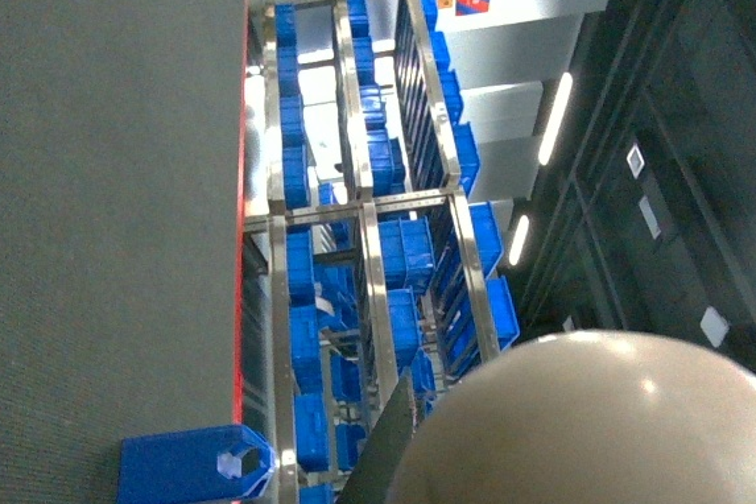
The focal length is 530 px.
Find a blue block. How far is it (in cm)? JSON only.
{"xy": [169, 470], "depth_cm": 33.2}
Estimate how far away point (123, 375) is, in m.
0.383
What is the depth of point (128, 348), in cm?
39.7
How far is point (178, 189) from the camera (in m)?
0.545
